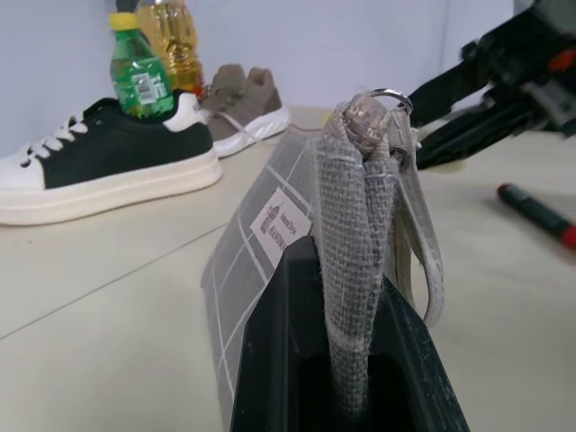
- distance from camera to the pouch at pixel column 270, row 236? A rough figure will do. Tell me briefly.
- Roughly 15 centimeters from the viewpoint.
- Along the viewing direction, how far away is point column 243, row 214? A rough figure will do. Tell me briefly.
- It's roughly 18 centimeters from the lens.
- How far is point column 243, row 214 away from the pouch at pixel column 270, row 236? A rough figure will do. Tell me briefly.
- roughly 3 centimeters
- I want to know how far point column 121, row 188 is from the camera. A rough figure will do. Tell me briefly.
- The depth is 38 centimeters.
